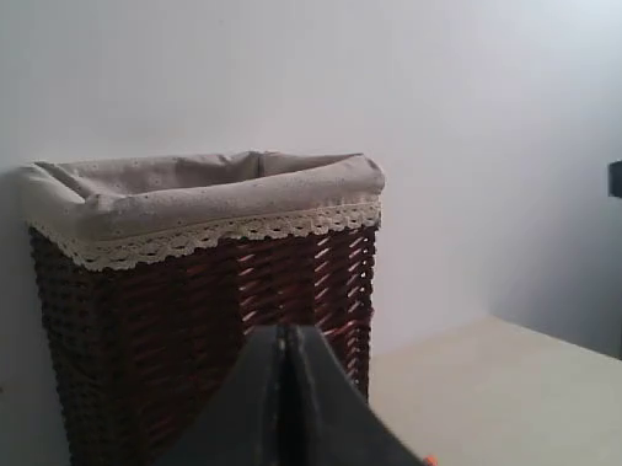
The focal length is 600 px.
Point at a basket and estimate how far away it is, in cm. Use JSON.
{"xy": [153, 306], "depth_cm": 48.9}
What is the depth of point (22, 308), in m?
0.66
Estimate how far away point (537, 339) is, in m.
1.06
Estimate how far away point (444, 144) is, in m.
1.00
